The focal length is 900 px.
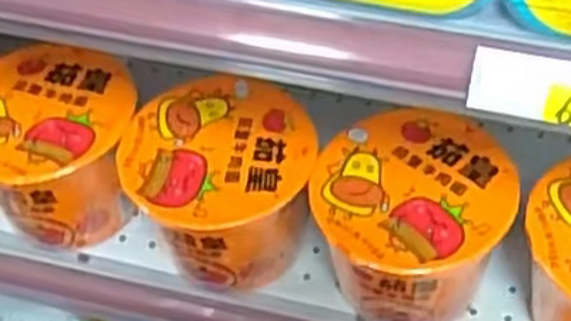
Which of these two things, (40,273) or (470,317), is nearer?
(470,317)

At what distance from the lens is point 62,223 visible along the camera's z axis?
66.6cm

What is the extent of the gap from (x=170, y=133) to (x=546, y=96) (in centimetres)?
29.9

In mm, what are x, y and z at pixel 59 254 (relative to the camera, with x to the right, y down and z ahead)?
(-173, 72, 696)

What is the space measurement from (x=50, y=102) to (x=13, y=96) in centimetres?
2.8

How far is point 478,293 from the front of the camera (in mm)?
641

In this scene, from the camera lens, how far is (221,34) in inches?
22.95

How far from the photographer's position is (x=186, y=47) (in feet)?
1.959

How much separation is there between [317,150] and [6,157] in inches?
8.32

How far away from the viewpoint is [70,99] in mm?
658

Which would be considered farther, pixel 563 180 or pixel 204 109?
pixel 204 109

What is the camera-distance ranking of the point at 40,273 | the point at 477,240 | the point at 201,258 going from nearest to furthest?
the point at 477,240, the point at 201,258, the point at 40,273

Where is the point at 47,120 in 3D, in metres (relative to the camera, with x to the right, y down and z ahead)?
(-0.167, -0.028, 0.641)

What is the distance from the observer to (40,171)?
61.2 cm

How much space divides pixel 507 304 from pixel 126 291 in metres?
0.298

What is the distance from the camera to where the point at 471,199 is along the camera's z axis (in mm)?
571

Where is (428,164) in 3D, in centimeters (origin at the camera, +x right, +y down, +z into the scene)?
(9.5, 0.3, 59.3)

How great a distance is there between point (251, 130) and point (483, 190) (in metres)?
0.164

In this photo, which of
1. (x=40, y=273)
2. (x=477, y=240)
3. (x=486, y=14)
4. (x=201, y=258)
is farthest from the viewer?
(x=40, y=273)

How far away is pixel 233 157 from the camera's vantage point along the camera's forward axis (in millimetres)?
609

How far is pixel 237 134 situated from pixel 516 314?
235 mm

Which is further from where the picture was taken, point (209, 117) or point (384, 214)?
point (209, 117)

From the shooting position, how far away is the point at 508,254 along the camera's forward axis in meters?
0.648
